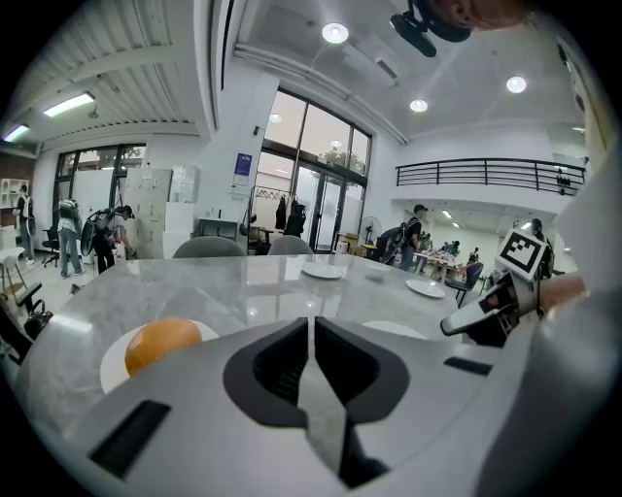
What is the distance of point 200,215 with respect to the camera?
7.658 ft

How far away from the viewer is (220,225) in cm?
250.3

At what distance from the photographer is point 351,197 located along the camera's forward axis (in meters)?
4.406

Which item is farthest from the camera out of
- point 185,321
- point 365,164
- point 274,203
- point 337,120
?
point 365,164

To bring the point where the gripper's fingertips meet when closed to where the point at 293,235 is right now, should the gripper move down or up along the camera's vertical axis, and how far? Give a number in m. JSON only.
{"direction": "up", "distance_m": 0.201}

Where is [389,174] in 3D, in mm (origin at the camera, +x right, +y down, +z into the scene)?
(2771, -2572, 4590)

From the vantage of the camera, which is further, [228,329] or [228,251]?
[228,251]

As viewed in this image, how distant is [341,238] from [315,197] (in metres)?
1.345

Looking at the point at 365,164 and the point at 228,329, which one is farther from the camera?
the point at 365,164

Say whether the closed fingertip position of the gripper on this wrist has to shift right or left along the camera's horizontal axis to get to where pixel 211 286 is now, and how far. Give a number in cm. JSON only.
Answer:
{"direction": "left", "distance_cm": 23.6}

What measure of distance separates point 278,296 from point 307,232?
3.592m

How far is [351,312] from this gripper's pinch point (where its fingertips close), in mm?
213

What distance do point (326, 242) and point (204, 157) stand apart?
355.5 centimetres

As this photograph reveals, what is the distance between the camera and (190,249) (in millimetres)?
453

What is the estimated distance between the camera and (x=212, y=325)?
7.21 inches

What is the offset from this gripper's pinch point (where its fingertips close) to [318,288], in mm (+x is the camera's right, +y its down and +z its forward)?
(10, 62, 273)

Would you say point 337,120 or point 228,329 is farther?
point 337,120

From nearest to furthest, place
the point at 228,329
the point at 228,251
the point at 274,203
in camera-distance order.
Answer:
the point at 228,329
the point at 228,251
the point at 274,203

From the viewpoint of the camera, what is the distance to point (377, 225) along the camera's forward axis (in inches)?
173.59

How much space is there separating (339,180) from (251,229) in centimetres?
286.6

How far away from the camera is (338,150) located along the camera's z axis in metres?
3.850

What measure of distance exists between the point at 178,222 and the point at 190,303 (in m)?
2.540

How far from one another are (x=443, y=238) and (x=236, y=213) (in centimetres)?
736.6

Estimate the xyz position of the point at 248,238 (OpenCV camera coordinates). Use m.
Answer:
(-1.313, -0.158, 2.899)

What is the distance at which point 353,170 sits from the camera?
4.225m

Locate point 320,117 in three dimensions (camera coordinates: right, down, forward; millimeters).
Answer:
(240, -3618, 3356)

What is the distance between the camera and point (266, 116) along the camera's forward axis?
8.341ft
